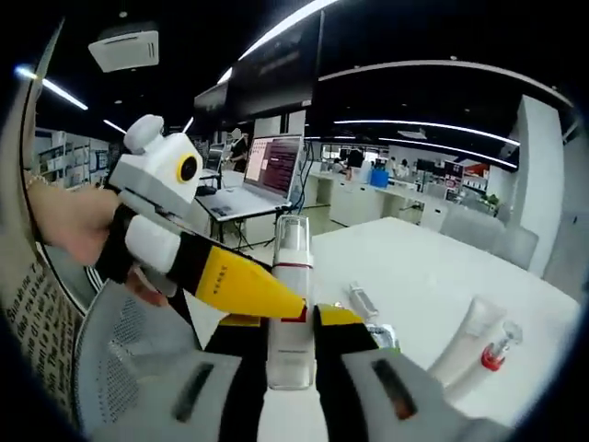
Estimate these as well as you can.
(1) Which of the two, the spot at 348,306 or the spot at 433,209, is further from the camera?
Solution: The spot at 433,209.
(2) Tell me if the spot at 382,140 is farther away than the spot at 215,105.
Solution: Yes.
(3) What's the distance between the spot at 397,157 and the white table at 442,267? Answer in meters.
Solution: 5.34 metres.
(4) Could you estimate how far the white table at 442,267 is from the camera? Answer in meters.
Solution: 0.52 metres.
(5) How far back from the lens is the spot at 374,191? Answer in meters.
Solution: 2.55 metres.
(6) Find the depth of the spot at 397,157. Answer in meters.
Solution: 4.80 metres.
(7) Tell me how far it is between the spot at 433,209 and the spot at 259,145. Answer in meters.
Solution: 2.07 metres.
